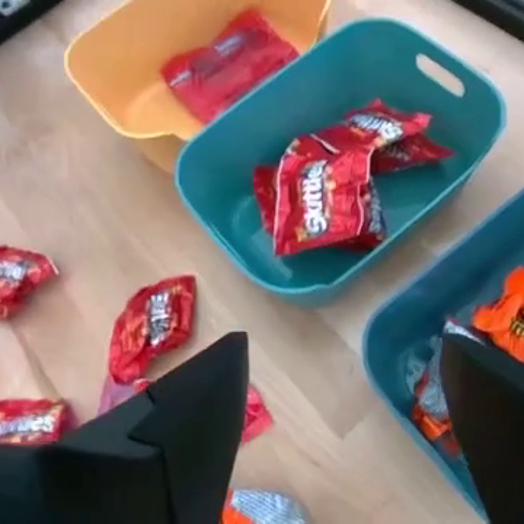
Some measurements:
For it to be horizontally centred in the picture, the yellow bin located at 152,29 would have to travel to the right.
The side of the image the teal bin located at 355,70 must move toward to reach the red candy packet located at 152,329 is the left.
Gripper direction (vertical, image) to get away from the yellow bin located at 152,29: down.
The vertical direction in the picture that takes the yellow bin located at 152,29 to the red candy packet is down.
